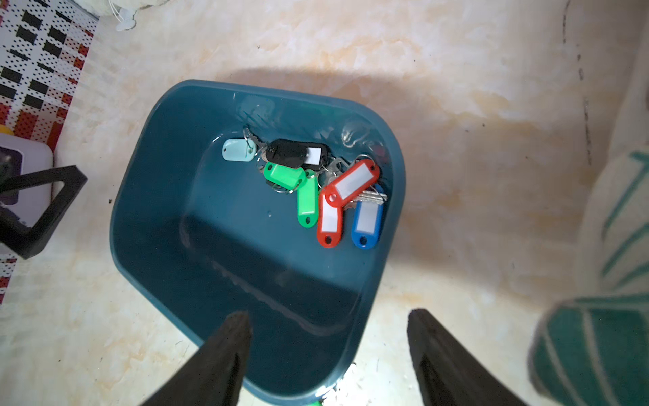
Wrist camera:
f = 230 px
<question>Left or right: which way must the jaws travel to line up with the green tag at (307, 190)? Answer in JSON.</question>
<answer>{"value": "left"}</answer>
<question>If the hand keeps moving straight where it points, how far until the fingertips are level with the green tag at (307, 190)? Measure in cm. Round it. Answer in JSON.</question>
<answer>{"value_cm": 12}</answer>
